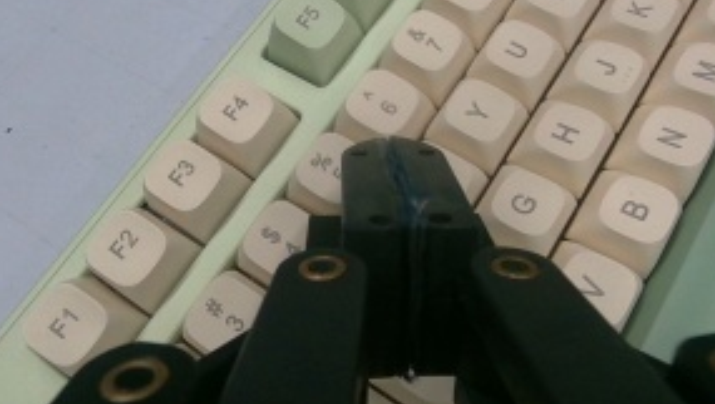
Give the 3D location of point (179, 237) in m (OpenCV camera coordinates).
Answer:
(-0.038, 0.008, 0.116)

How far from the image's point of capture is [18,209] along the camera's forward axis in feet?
0.554

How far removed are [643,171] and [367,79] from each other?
2.44 inches

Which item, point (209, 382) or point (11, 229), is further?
point (11, 229)

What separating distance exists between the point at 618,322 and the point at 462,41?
0.228ft

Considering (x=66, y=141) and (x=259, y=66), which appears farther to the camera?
(x=66, y=141)

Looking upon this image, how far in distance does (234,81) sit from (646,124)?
0.090 metres

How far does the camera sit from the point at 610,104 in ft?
0.388

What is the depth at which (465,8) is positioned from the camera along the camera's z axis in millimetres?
129

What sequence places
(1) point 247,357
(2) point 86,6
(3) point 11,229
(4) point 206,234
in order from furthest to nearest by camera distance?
(2) point 86,6
(3) point 11,229
(4) point 206,234
(1) point 247,357

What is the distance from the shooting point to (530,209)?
110mm

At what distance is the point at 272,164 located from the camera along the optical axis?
4.93 inches

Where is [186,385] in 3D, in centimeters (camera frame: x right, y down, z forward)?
(-1.9, 2.1, 6.1)

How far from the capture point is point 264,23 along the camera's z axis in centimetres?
14.0

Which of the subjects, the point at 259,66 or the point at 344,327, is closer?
the point at 344,327

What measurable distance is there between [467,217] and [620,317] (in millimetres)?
40

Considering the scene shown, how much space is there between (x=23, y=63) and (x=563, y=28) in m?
0.180

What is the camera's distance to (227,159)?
123mm

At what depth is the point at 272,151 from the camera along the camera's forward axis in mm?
126

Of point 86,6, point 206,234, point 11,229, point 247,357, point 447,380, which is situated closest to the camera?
point 247,357

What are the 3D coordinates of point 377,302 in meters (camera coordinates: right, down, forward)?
(0.003, 0.016, 0.084)

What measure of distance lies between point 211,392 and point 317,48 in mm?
86

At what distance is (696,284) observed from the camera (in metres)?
0.101
